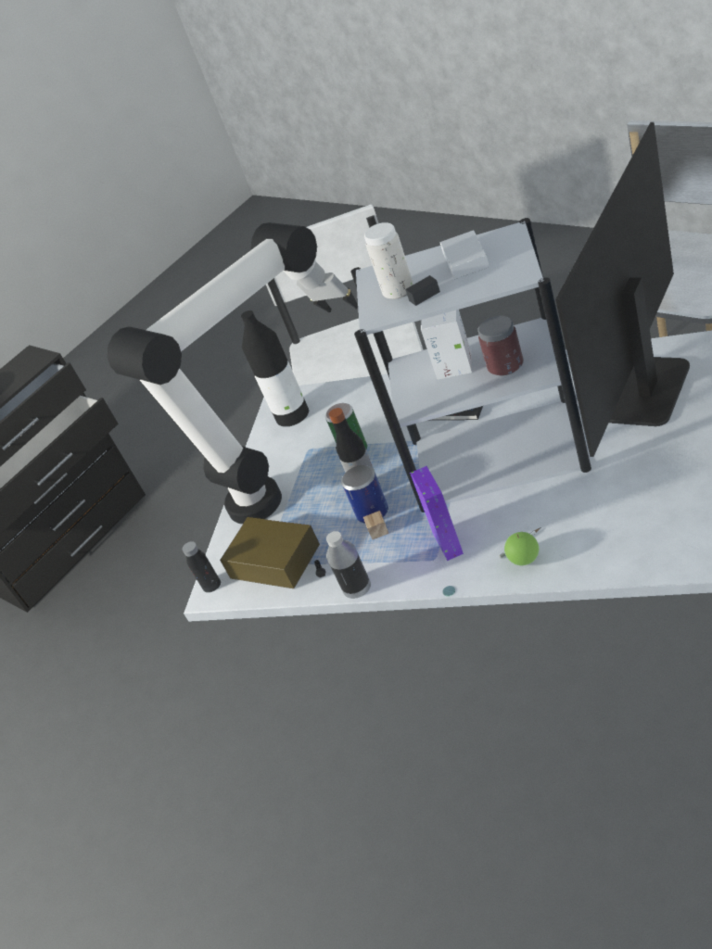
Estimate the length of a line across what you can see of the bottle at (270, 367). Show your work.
Physical size ≈ 8.6 cm
Opposite edges: (254, 375), (287, 360)
Size in pixels = sqrt((287 - 254)^2 + (375 - 360)^2) = 36 px
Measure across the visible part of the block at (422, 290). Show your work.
Physical size ≈ 6.2 cm
Opposite edges: (409, 298), (437, 282)
Size in pixels = sqrt((437 - 409)^2 + (298 - 282)^2) = 32 px
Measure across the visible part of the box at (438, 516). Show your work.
Physical size ≈ 19.6 cm
Opposite edges: (420, 468), (454, 557)
Size in pixels = sqrt((454 - 420)^2 + (557 - 468)^2) = 95 px
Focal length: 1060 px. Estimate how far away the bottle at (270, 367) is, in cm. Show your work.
Distance from the camera = focal length * physical size / size in pixels = 1060 * 8.6 / 36 = 253.2 cm
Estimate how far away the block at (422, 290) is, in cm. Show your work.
Distance from the camera = focal length * physical size / size in pixels = 1060 * 6.2 / 32 = 205.4 cm
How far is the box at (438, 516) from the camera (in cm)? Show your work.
Distance from the camera = focal length * physical size / size in pixels = 1060 * 19.6 / 95 = 218.7 cm
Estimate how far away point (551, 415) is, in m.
2.34
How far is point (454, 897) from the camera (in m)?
2.56
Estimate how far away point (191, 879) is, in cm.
281.2
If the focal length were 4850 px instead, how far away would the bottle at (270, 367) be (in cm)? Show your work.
Distance from the camera = focal length * physical size / size in pixels = 4850 * 8.6 / 36 = 1158.6 cm
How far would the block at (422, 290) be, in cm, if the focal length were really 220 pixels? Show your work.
Distance from the camera = focal length * physical size / size in pixels = 220 * 6.2 / 32 = 42.6 cm
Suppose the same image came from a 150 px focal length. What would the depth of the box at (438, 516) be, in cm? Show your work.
Distance from the camera = focal length * physical size / size in pixels = 150 * 19.6 / 95 = 30.9 cm
